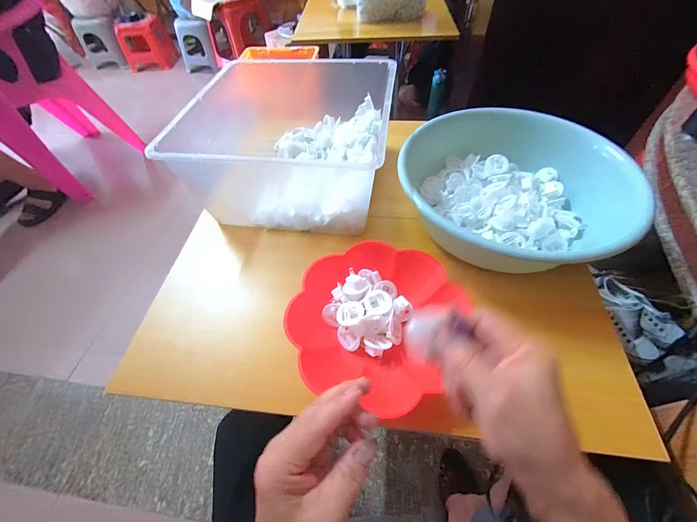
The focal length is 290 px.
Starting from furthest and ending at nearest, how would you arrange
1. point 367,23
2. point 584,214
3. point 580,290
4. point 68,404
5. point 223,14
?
1. point 223,14
2. point 367,23
3. point 68,404
4. point 584,214
5. point 580,290

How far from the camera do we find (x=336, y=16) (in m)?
1.277

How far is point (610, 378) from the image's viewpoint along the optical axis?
1.134ft

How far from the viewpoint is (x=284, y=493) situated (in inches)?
7.40

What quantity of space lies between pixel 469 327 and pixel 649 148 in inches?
24.99

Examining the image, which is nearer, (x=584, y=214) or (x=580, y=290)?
(x=580, y=290)

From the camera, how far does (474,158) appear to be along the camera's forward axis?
19.48 inches

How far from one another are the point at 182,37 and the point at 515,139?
2.618m

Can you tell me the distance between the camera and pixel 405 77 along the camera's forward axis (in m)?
1.782

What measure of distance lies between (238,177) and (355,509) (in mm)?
767

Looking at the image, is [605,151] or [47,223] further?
[47,223]

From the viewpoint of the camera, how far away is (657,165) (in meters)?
0.499

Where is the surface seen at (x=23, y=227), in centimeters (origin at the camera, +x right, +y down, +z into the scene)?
(-156.6, -16.2, 141.8)

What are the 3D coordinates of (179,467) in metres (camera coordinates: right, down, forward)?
(-0.428, 0.523, 0.745)

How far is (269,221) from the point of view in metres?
0.466

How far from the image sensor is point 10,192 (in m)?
1.408

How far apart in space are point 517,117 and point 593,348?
14.32 inches

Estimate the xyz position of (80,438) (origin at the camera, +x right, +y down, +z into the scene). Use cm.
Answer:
(-72.5, 48.1, 79.7)

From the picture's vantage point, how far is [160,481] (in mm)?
728

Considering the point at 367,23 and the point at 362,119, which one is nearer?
the point at 362,119

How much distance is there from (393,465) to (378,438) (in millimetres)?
65

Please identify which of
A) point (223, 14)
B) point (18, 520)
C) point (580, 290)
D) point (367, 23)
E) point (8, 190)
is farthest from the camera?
point (223, 14)

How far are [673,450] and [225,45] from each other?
9.097 feet
